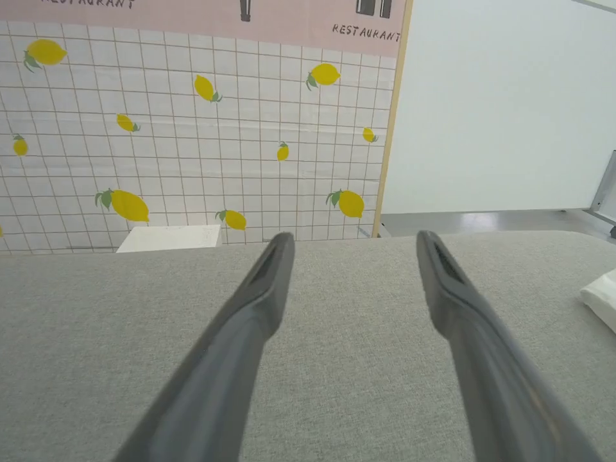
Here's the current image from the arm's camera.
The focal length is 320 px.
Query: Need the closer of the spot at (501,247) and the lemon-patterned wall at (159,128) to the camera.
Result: spot at (501,247)
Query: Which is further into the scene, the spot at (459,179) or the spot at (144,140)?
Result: spot at (459,179)
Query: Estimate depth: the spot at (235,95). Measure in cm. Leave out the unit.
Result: 76.8
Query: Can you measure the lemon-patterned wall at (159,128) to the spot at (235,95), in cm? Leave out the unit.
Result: 19.7
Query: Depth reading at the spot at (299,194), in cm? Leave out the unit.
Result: 91.5
